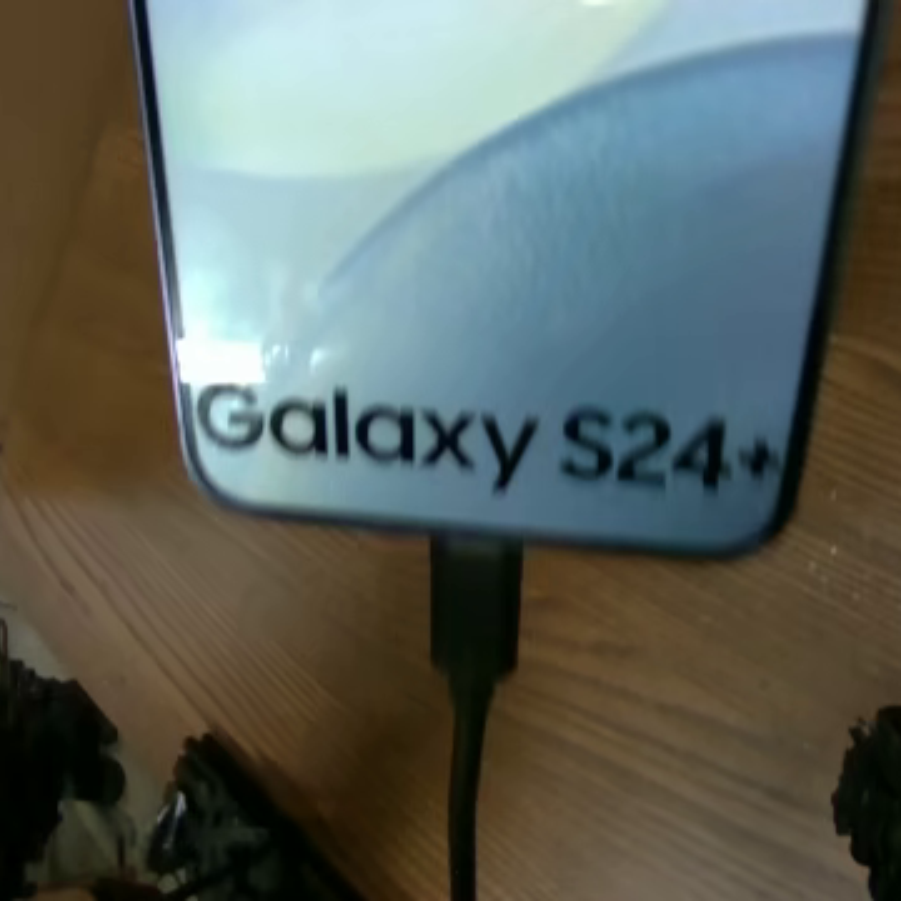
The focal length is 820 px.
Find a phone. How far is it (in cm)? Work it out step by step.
Pixel: (504, 191)
Opposite edges: (163, 277), (834, 277)
Apparent span = 834 − 163 = 671 px
Actual span ≈ 7.5 cm
Distance from the camera = focal length × actual span / apparent span = 820 × 7.5 / 671 = 9.2 cm
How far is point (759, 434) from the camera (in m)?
0.090
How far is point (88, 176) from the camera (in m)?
0.741
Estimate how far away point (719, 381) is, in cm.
8.9
